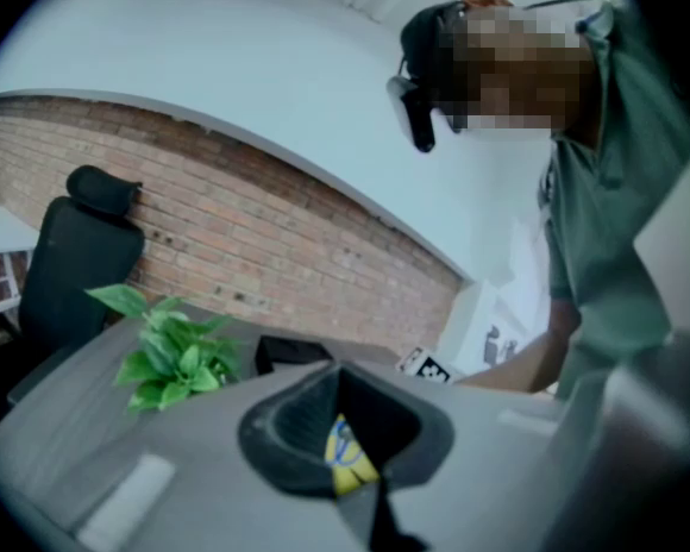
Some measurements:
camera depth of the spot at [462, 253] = 108cm.
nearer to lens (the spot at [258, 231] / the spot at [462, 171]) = The spot at [258, 231].
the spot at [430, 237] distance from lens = 90cm.
